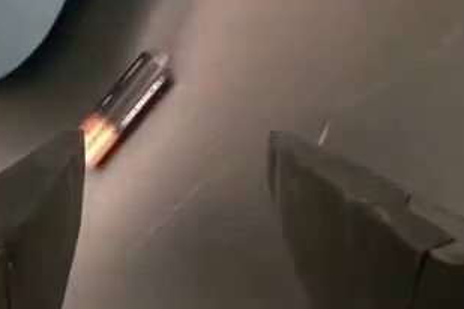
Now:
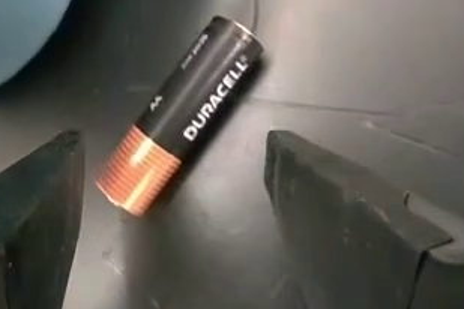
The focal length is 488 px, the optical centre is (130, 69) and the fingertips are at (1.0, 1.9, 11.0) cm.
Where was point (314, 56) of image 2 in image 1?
[204, 77]
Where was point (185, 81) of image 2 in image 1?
[125, 89]
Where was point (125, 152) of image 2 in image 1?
[85, 127]
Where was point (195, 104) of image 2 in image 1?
[132, 101]
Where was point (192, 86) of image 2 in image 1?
[129, 92]
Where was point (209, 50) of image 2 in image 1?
[142, 69]
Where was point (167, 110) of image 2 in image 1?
[113, 105]
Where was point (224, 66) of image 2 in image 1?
[149, 82]
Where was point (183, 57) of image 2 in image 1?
[125, 74]
